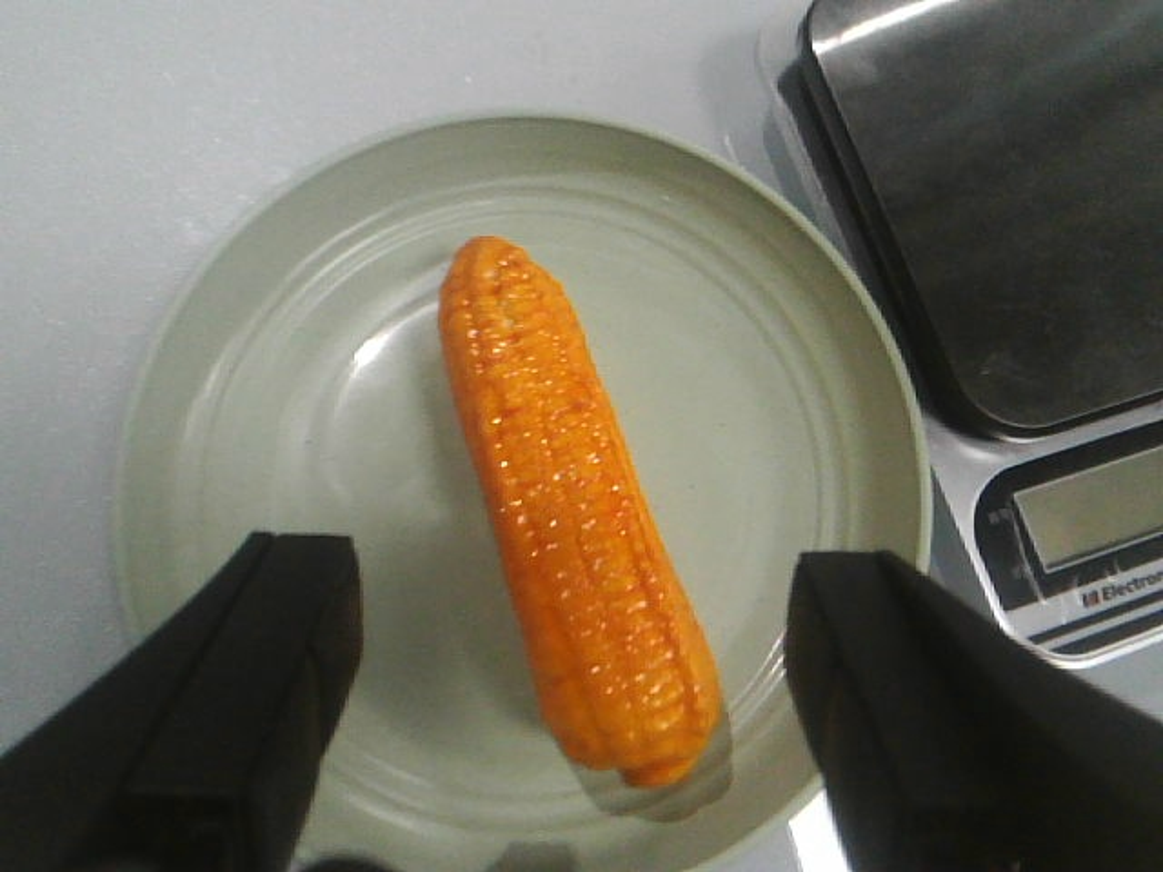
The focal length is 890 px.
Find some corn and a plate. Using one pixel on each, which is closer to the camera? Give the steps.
Corn: pixel (615, 645), depth ~ 18.9 cm
Plate: pixel (293, 413), depth ~ 23.7 cm
Comparison: 18.9 < 23.7
Answer: corn
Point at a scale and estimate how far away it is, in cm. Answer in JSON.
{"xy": [978, 137], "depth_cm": 24.8}
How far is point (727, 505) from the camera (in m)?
0.243
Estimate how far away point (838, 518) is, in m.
0.238
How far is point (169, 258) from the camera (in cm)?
25.9
